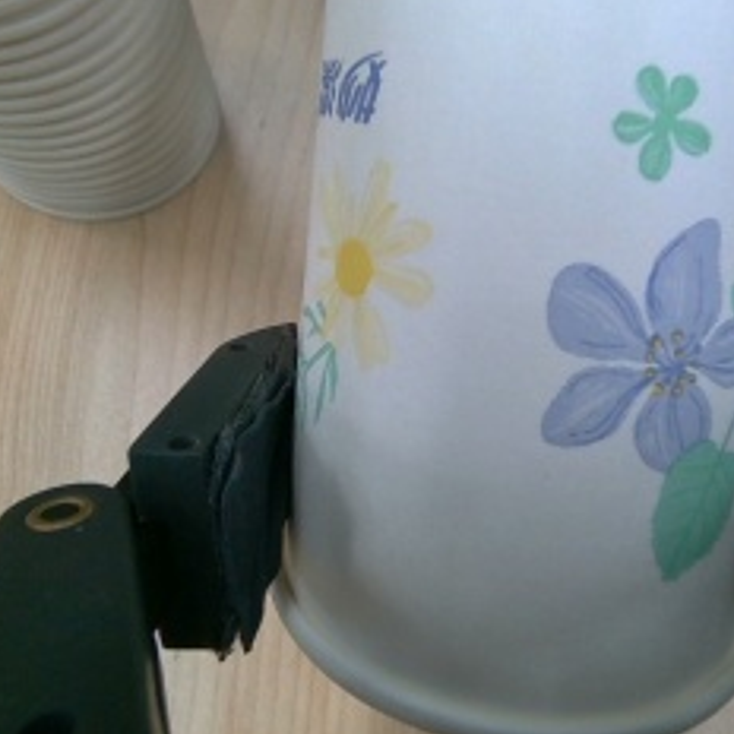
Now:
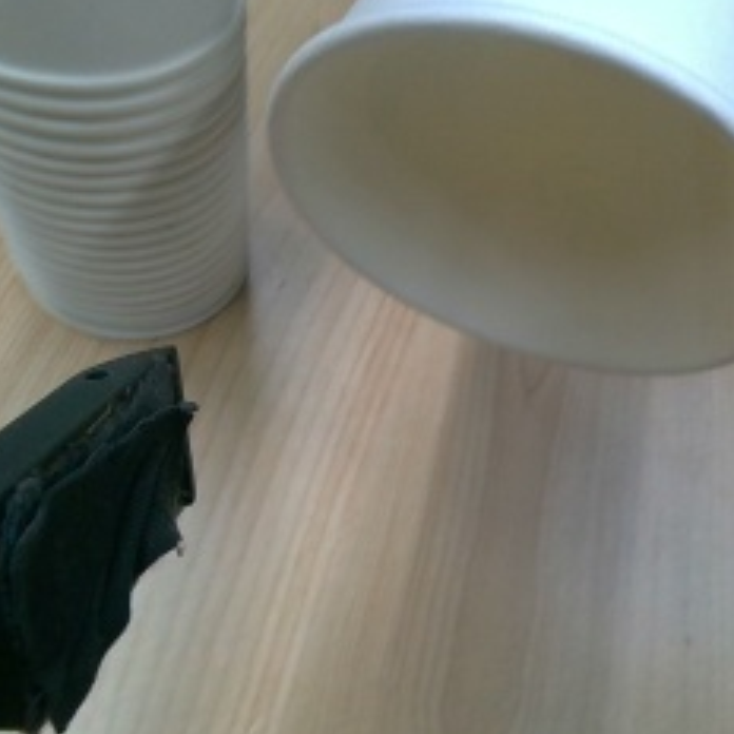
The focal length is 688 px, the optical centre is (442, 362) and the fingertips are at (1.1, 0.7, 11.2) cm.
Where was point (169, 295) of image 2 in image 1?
[146, 165]
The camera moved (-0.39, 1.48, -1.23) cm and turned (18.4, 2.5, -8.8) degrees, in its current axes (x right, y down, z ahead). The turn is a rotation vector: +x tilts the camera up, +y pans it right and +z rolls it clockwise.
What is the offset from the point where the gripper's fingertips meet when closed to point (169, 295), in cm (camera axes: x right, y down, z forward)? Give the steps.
Same point in image 1: (146, 165)
Lens distortion: small
Without the rotation = (146, 165) rotated by (-18.4, -2.5, 8.8) degrees = (141, 345)
Shift in y = 345 - 295 = 50 px
Pixels from centre = 345 - 362 = -17 px
Depth = (focal length * move down - pixels from centre * move ahead) / shift = (688 * 1.48 - (-17) * (-1.23)) / 50 = (1018.24 - 20.91) / 50 = 997.33 / 50 = 19.9 cm
Right of the camera = (x - centre x) * depth / focal length = (169 - 442) * 19.9 / 688 = -7.9 cm
Down from the camera = (y - centre y) * depth / focal length = (295 - 362) * 19.9 / 688 = -1.9 cm
Offset = (right, down, depth) - fingertips = (-7.9, -1.9, 19.9) - (1.1, 0.7, 11.2) = (-9.0, -2.6, 8.7) cm
Between the fingers? no
